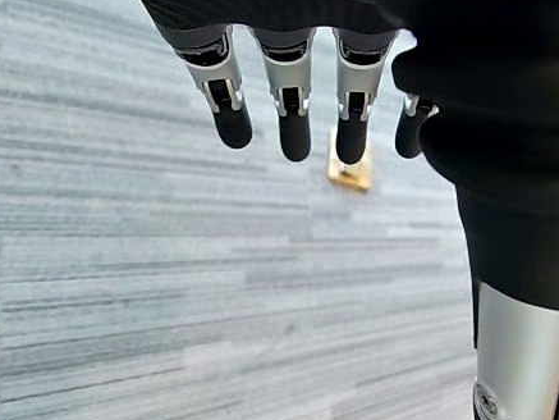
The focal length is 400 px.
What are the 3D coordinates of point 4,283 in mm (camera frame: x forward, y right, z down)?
(506, -322, 88)

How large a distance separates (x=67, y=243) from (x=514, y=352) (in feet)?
1.879

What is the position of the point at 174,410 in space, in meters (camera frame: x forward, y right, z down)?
(0.564, -0.145, 0.281)

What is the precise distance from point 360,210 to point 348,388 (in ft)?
1.134

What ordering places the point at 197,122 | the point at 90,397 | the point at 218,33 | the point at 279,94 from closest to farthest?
the point at 218,33 → the point at 279,94 → the point at 90,397 → the point at 197,122

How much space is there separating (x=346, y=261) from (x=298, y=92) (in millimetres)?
630

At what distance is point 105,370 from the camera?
1.755 feet

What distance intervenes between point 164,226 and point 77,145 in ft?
0.498

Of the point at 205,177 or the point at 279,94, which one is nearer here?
the point at 279,94

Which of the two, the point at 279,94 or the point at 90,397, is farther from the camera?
the point at 90,397

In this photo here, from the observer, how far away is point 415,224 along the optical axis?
2.896 ft

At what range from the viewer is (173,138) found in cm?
63.7

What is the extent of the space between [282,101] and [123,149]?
18.96 inches

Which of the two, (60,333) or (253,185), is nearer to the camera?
(60,333)

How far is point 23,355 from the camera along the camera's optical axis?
0.500 m

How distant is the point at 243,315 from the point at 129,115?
0.343m

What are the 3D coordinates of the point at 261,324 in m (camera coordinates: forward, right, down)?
(0.651, -0.028, 0.188)

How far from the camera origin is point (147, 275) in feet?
1.907

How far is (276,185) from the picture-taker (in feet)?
2.350

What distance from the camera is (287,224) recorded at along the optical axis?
0.713 meters

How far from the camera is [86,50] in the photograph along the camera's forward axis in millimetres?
603

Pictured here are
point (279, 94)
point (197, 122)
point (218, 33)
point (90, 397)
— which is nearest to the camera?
point (218, 33)

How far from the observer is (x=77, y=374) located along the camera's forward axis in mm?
520
